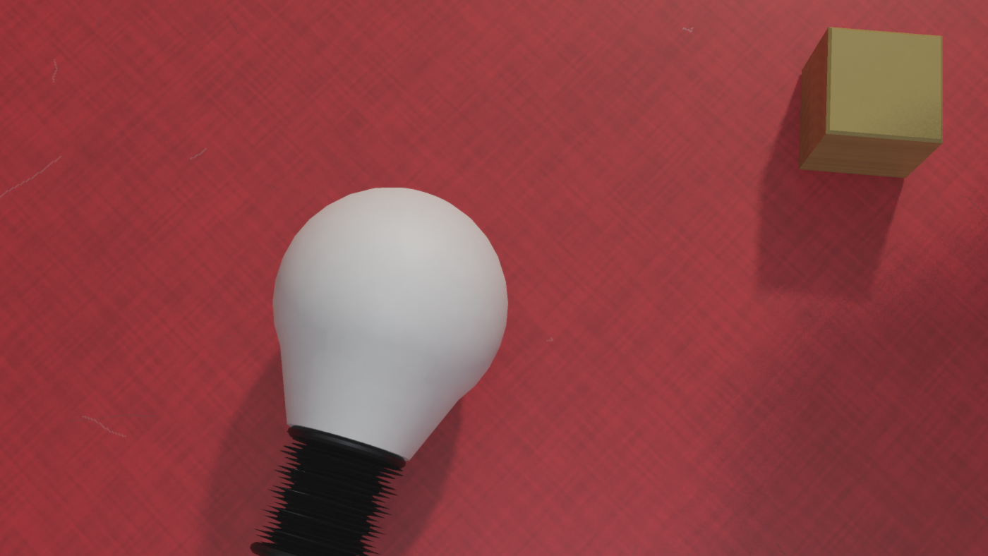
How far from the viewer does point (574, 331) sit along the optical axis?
0.274 metres

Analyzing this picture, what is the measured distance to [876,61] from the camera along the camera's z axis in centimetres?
26.3

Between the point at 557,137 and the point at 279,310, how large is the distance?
84mm

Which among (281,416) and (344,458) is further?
(281,416)

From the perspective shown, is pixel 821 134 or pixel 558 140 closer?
pixel 821 134

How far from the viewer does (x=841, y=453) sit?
10.54 inches

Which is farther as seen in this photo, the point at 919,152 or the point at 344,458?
the point at 919,152

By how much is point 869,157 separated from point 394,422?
0.124 m

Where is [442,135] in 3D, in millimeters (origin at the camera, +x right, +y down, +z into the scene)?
(-12, -34, 286)

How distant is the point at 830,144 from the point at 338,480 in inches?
5.11

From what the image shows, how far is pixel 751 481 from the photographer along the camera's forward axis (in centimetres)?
26.6

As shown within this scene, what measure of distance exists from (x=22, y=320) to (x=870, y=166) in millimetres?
199

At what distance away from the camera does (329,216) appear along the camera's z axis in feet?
0.782

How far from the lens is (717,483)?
26.6 centimetres

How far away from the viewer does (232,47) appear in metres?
0.291

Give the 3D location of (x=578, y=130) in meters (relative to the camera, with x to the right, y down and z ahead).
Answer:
(0.020, -0.035, 0.286)

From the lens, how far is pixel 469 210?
281 mm
